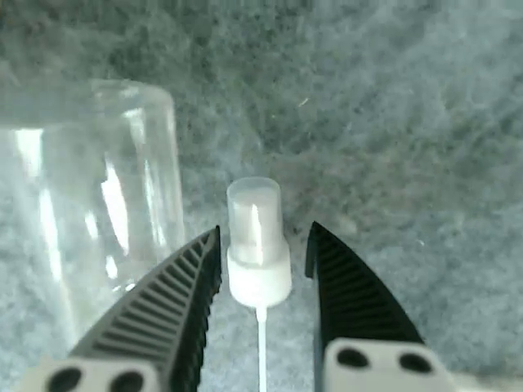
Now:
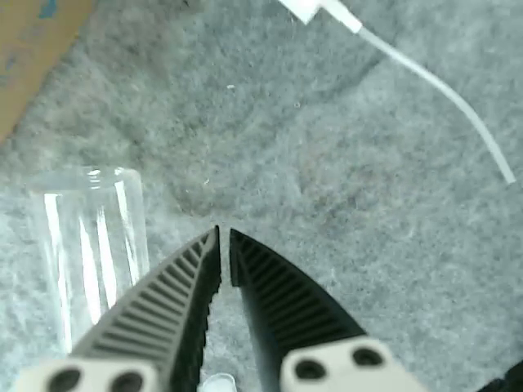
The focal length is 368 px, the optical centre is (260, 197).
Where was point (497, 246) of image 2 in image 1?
out of view
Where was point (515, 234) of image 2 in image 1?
out of view
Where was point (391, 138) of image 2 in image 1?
out of view
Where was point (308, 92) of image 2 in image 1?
out of view
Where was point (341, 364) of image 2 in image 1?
on the gripper
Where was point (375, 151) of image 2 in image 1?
out of view
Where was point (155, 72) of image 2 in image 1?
out of view
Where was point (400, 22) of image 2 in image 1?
out of view
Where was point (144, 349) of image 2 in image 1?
on the gripper
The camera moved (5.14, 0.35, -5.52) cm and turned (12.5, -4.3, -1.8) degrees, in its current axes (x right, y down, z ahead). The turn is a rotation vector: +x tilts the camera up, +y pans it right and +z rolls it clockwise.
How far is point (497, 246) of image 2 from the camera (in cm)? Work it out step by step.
Match in image 1: out of view, so can't triangulate
Depth by eye ~ 17.9 cm
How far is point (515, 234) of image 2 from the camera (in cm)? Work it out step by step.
Match in image 1: out of view, so can't triangulate
Depth by eye ~ 17.7 cm
